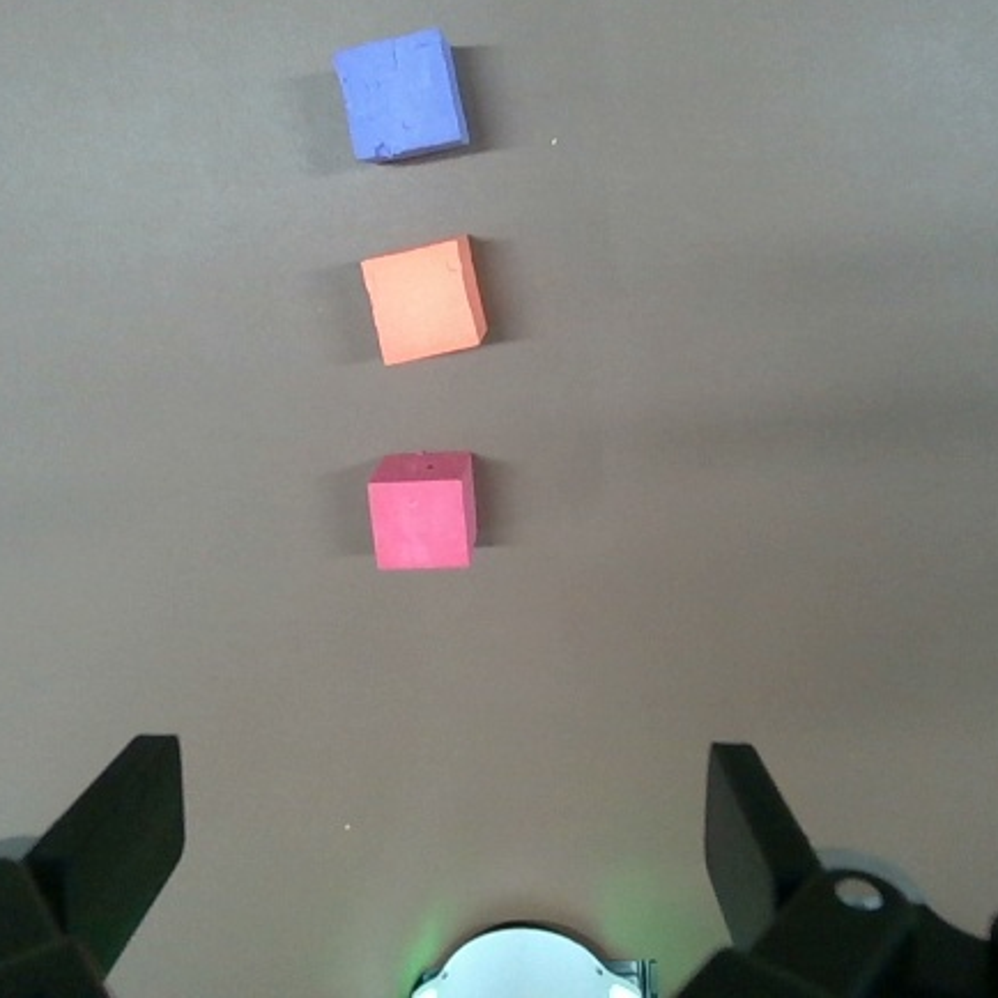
To line the gripper up with the orange block located at (426,290), it needs to move 3.4 cm left.
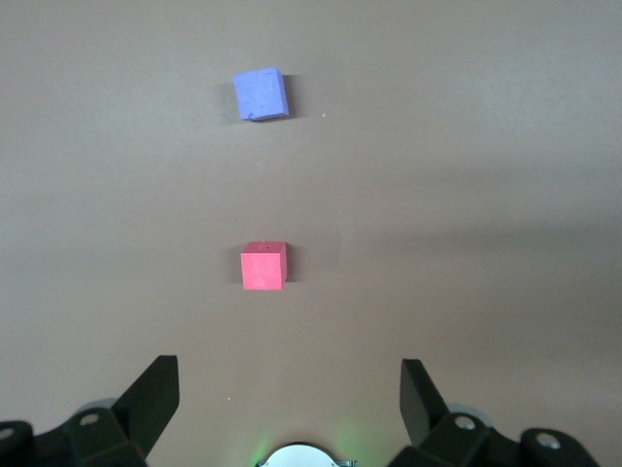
To line the gripper up with the purple-blue cube located at (259,88), it needs to move 6.3 cm left.
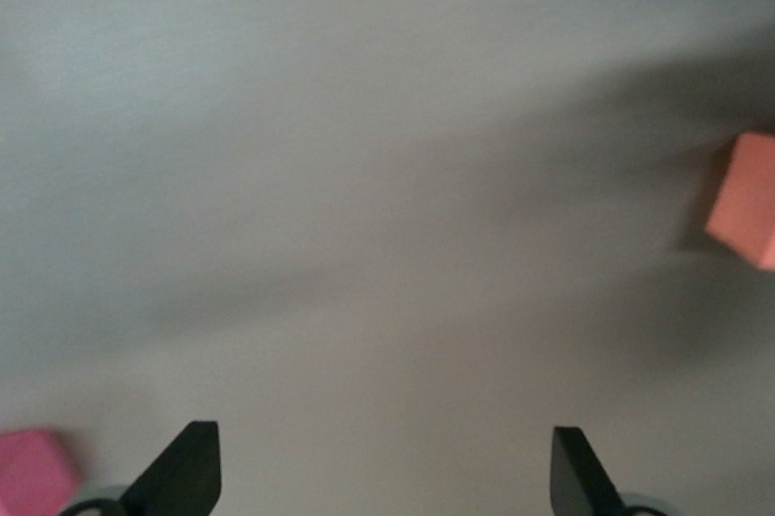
To line the gripper up with the pinkish-red cube located at (16,479), it needs to move 25.9 cm left.
